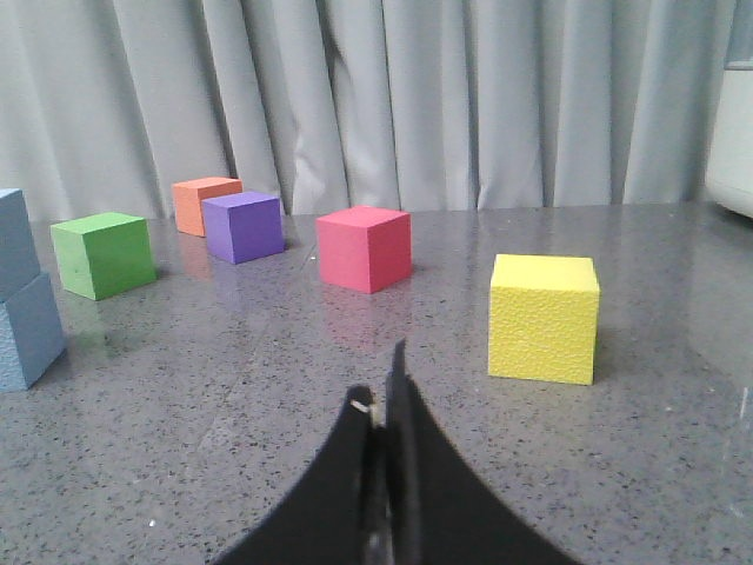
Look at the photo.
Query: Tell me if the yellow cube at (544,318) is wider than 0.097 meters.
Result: Nope
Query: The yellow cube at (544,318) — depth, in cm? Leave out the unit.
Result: 33.4
